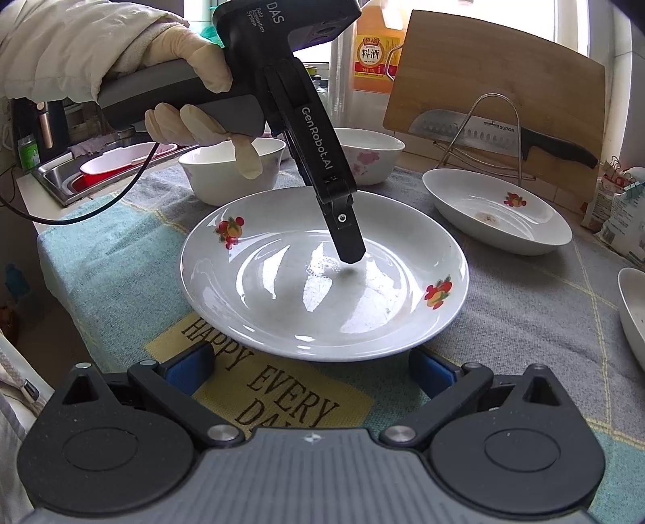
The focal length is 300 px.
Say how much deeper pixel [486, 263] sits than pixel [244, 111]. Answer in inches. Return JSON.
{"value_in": 2.4}
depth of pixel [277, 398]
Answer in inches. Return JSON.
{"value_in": 5.2}
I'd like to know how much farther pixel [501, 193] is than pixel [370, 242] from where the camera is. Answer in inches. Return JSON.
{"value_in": 3.8}
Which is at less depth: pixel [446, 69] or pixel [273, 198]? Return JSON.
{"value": "pixel [273, 198]"}
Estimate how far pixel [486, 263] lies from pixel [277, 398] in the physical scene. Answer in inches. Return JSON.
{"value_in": 8.0}
